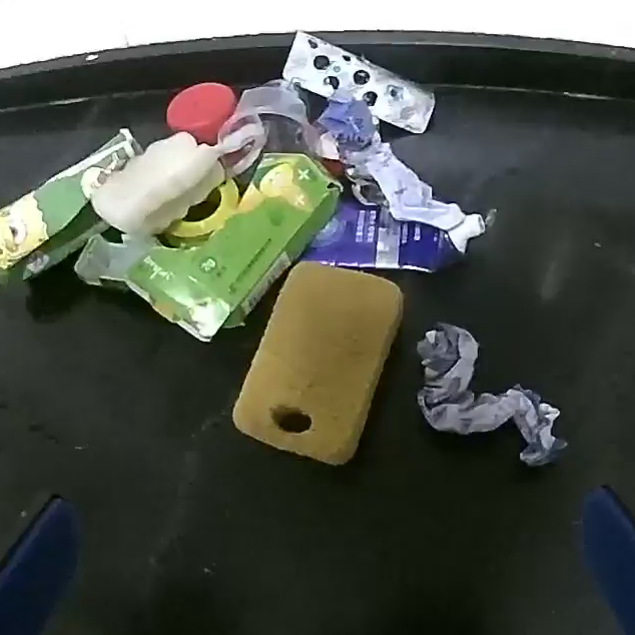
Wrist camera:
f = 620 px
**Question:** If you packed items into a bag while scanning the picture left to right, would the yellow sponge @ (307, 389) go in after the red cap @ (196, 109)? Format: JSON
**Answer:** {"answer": "yes"}

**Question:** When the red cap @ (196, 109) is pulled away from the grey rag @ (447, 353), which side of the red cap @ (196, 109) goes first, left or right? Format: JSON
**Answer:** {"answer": "left"}

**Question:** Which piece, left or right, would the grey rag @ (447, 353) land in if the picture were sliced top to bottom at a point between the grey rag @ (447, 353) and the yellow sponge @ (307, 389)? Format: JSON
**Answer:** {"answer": "right"}

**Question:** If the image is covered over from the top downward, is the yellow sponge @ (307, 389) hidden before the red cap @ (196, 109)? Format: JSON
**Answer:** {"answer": "no"}

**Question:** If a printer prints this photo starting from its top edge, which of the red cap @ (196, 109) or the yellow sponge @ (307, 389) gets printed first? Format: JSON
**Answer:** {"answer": "the red cap"}

